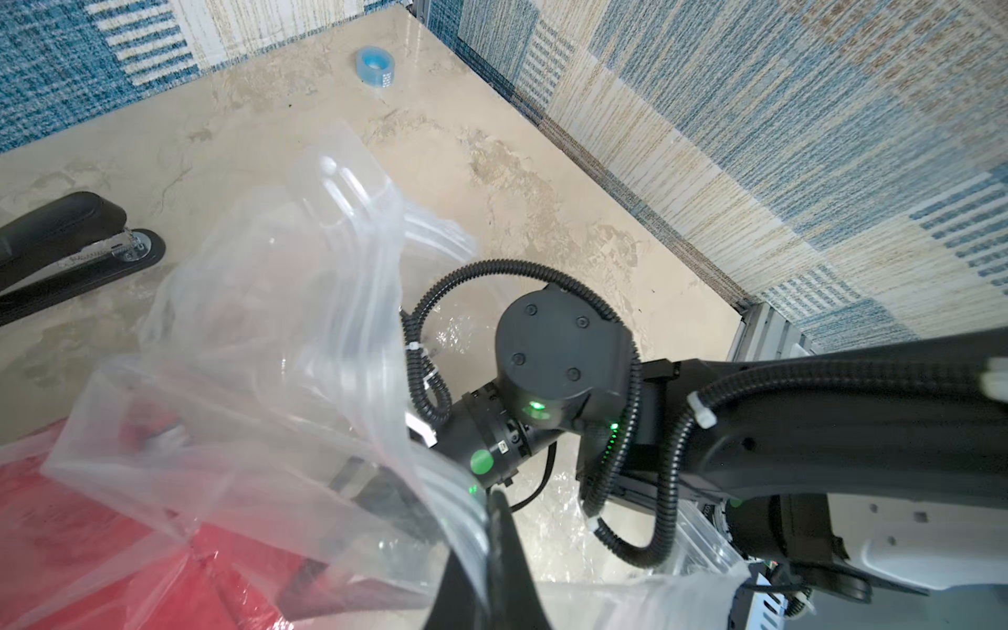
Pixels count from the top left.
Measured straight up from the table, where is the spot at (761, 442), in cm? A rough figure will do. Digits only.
23

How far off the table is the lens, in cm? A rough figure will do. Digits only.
36

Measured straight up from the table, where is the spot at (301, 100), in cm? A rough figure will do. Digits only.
0

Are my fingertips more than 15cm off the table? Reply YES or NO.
YES

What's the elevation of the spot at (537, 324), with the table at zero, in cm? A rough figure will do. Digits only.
20

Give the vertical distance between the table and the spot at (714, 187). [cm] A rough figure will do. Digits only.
8

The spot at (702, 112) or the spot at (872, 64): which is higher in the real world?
spot at (872, 64)

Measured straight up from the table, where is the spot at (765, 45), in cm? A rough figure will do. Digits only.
21

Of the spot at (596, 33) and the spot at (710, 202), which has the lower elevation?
spot at (710, 202)

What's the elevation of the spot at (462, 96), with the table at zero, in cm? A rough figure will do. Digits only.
0

